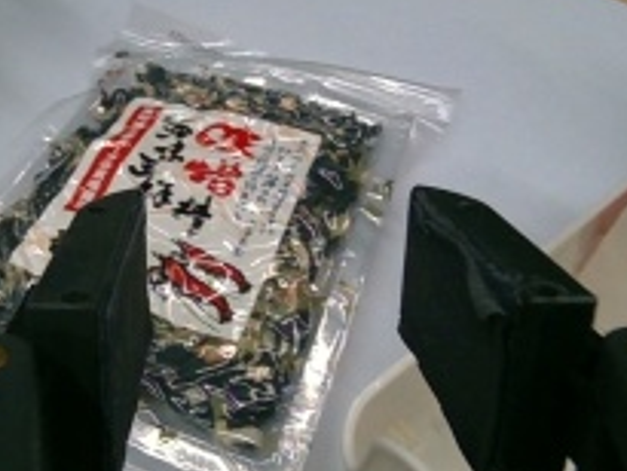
**Question:** Tell me the distance from the viewpoint to the packet at (166, 227). Report lengths in inches. A rough figure will do.
**Answer:** 11

**Question:** Depth to the spot at (552, 426), please. Report lengths in inches. A rough figure will do.
**Answer:** 3

**Question:** Report the depth value at the spot at (142, 16). Report lengths in inches. A rough figure will do.
**Answer:** 16

